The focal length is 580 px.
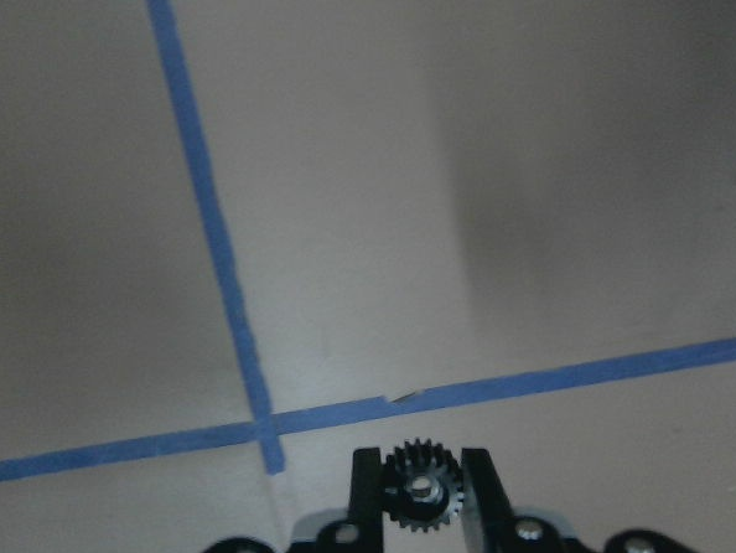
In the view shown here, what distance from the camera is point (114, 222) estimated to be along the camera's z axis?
0.801 feet

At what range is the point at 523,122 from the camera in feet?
0.73

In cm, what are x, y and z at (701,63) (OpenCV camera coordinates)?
(12.6, -8.0, 21.5)

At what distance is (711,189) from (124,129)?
0.772ft

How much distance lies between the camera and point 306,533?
4.48 inches

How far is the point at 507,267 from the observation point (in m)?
0.23

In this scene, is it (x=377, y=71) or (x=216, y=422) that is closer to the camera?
(x=377, y=71)

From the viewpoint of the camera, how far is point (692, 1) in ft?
0.69

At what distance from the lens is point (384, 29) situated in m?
0.22

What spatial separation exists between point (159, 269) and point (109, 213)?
0.03 meters

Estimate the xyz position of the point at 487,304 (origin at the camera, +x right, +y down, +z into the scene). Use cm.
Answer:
(4.9, 1.2, 23.7)

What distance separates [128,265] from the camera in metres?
0.25

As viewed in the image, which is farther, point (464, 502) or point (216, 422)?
point (216, 422)

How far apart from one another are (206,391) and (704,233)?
0.710 ft

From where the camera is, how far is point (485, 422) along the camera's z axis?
0.806ft

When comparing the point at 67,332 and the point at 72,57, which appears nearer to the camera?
the point at 72,57

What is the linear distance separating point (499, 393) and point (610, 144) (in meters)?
0.11

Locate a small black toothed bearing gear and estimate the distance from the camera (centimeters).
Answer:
(421,489), 14.4 centimeters
